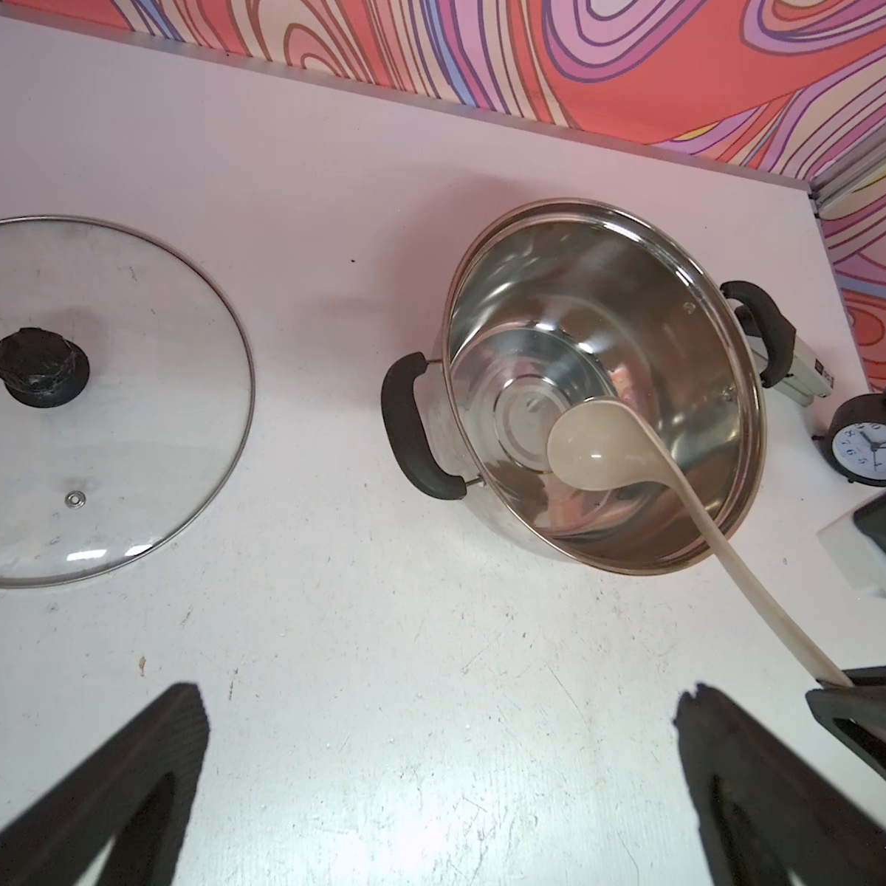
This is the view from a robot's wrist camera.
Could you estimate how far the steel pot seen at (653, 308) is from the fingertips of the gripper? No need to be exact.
Approximately 395 mm.
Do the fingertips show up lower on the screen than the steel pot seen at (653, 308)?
Yes.
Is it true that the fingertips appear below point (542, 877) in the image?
No.
